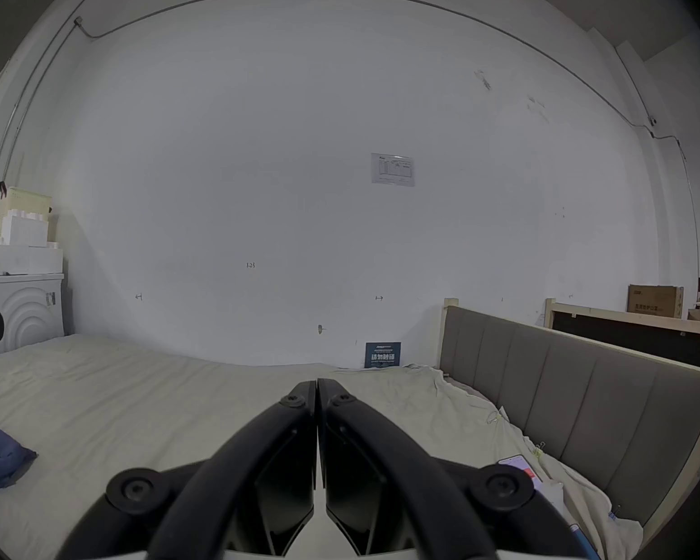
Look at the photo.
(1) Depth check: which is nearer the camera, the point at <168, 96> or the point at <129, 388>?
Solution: The point at <129, 388>.
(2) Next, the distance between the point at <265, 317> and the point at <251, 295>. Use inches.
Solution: Roughly 4.7 in.
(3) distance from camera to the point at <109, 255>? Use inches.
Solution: Roughly 39.6 in.
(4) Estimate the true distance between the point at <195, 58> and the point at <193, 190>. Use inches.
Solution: Roughly 38.7 in.
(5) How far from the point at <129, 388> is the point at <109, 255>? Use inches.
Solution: Roughly 35.4 in.
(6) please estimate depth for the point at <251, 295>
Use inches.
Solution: Roughly 44.4 in.
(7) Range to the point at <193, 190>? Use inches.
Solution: Roughly 42.2 in.
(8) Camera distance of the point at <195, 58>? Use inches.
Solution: Roughly 40.0 in.
